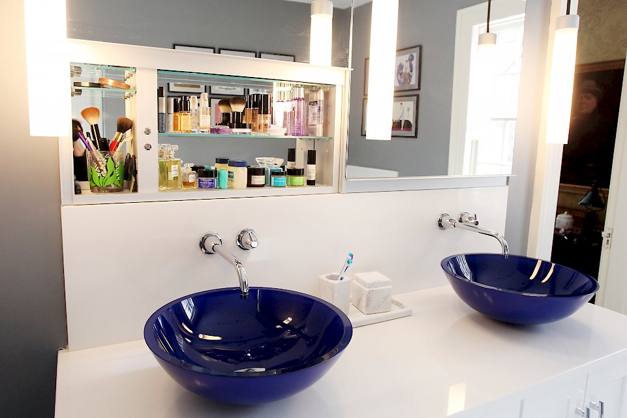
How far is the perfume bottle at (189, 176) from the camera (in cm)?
134.1
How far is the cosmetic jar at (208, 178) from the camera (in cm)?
134.5
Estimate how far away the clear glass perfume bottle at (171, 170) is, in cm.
130.2
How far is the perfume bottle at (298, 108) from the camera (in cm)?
147.3
